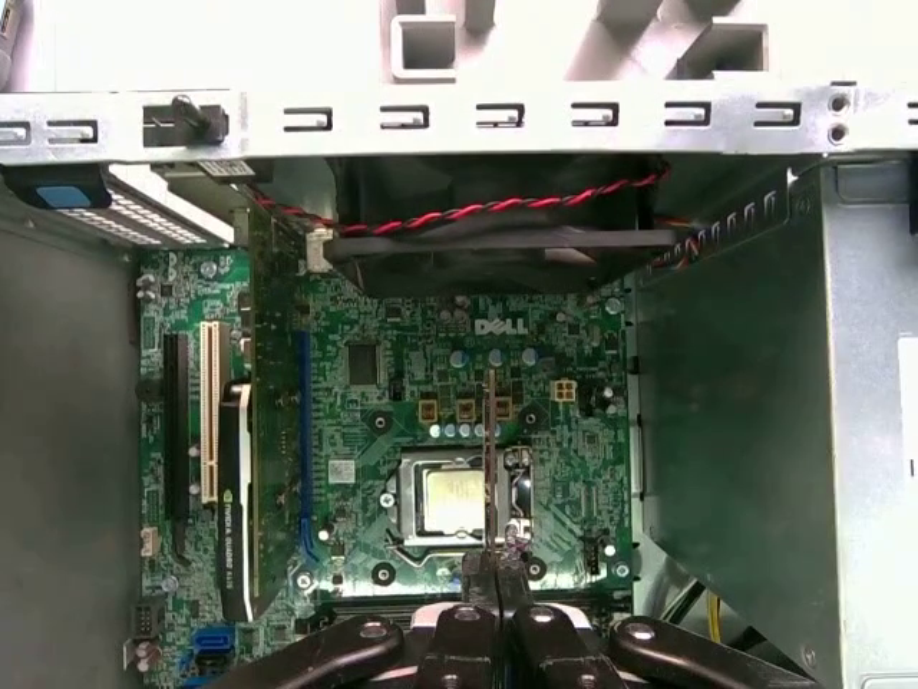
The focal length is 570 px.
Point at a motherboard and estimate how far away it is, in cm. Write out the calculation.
Location: (320, 416)
Edges: (141, 449), (627, 449)
Apparent size = 627 - 141 = 486 px
Physical size ≈ 24.3 cm
Distance from the camera = focal length × physical size / apparent size = 570 × 24.3 / 486 = 28.5 cm
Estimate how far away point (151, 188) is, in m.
0.196
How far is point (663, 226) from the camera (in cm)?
20.2
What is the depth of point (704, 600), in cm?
29.4
